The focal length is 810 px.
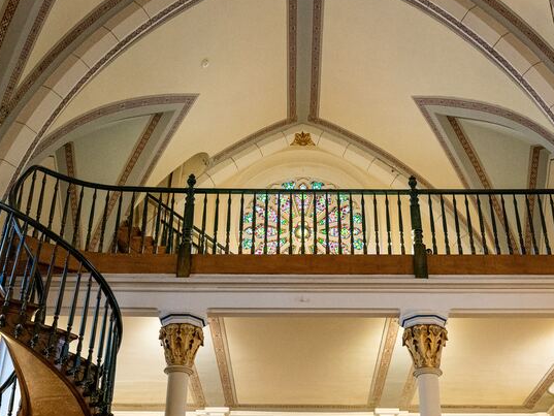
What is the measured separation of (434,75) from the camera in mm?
10834

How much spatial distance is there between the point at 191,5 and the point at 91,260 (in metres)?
3.47

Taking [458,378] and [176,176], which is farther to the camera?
[176,176]

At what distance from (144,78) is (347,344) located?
424 centimetres

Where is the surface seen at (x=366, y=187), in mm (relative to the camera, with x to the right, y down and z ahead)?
(1548, -353, 13965)

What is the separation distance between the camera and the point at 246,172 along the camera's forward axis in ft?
45.9

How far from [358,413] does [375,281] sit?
13.0 ft

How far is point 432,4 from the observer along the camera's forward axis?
977 centimetres

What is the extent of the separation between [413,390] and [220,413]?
275 centimetres

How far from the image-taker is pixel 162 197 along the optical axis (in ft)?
41.7

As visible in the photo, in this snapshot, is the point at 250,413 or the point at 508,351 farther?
the point at 250,413

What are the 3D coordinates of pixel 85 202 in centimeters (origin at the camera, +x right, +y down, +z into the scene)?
(-264, -7, 1131)

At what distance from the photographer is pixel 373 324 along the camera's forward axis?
8963 millimetres

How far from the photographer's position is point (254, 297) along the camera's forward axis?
8365 mm

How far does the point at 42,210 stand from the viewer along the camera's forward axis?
10.8m

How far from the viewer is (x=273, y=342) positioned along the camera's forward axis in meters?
9.52

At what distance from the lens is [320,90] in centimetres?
1266

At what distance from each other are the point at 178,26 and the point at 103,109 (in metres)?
1.42

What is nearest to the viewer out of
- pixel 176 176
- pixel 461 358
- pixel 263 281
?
pixel 263 281

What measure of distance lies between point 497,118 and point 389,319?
346cm

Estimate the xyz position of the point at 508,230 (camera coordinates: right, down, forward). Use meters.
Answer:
(2.54, 0.25, 8.84)

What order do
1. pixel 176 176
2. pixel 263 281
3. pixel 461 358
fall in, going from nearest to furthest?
pixel 263 281
pixel 461 358
pixel 176 176

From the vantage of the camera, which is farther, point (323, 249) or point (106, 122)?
point (323, 249)
